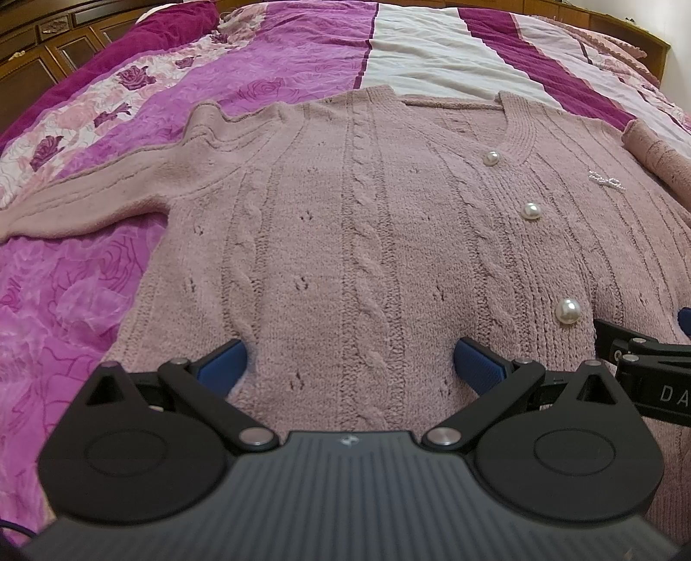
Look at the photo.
distant one of the spot at (345, 67), the spot at (237, 29): The spot at (237, 29).
straight-line distance the spot at (600, 131) to the spot at (122, 96): 90.0 centimeters.
measured depth of the spot at (587, 89): 41.2 centimeters.
the spot at (600, 131) depth value: 27.7 centimeters.
depth to the spot at (122, 96): 52.6 centimeters.
